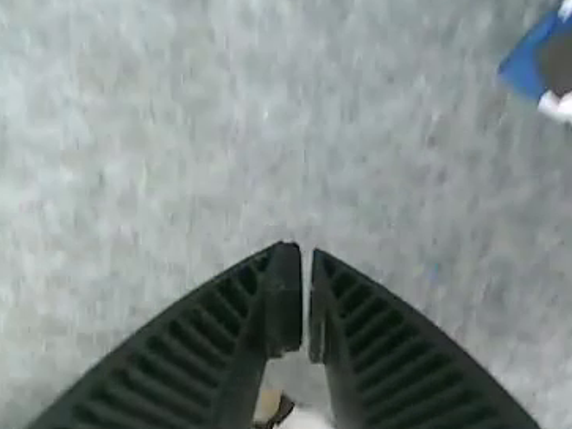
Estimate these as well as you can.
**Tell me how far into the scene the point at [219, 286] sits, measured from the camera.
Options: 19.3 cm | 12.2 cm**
12.2 cm

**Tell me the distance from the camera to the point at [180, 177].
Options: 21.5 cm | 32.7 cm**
21.5 cm

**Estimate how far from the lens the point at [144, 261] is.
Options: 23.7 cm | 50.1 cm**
23.7 cm

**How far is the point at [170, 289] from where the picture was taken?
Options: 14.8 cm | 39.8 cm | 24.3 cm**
24.3 cm

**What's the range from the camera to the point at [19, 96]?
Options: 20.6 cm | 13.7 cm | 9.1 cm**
20.6 cm

